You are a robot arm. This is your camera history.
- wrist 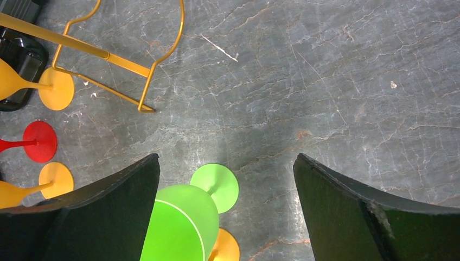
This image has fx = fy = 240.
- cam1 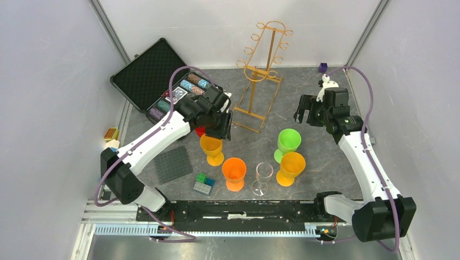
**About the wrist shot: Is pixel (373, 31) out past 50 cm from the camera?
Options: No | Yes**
No

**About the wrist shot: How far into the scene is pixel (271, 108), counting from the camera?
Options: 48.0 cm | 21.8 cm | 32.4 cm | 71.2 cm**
32.4 cm

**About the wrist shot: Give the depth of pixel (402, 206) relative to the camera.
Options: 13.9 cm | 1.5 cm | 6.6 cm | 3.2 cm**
6.6 cm

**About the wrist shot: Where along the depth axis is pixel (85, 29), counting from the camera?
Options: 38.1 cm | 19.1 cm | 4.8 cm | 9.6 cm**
38.1 cm

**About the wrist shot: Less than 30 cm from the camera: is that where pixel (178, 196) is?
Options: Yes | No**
Yes

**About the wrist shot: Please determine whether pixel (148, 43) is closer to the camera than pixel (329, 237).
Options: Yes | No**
No

